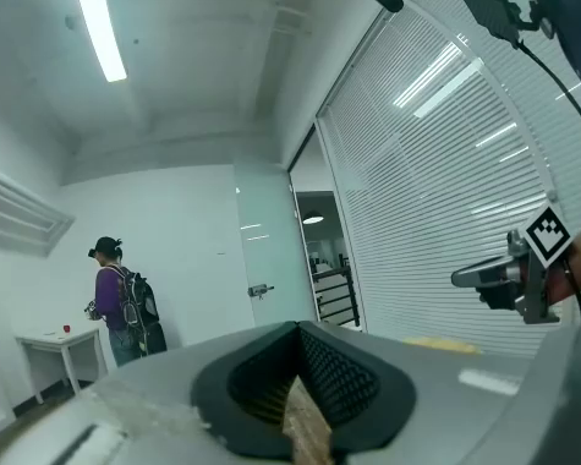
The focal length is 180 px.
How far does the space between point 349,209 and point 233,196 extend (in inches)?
54.80

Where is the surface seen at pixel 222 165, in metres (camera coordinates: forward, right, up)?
(2.102, -0.842, 0.818)

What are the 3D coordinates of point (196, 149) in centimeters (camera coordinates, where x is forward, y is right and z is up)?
(207.5, -120.6, 105.1)

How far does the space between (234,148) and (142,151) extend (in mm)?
1216

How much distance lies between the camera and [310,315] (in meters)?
1.937

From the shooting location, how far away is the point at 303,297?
193.9 centimetres

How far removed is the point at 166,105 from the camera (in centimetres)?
184.2

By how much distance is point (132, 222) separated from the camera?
1673mm

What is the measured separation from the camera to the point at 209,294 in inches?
70.64

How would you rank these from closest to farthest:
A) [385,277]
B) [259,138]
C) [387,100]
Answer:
[387,100], [385,277], [259,138]

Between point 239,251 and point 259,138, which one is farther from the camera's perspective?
point 259,138

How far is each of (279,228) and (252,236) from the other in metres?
0.322

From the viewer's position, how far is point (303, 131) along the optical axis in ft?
5.196

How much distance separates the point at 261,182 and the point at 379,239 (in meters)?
1.417

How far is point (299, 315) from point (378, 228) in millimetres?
1257

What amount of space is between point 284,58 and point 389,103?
5.367 feet

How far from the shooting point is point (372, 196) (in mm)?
1030

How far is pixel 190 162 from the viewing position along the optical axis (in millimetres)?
2019

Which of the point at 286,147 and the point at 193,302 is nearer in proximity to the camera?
the point at 193,302

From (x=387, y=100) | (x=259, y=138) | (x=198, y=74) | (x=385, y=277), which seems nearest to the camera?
(x=387, y=100)

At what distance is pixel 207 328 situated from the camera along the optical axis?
5.617 ft

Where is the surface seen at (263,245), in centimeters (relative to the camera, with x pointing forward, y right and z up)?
(182.6, -26.8, -13.0)
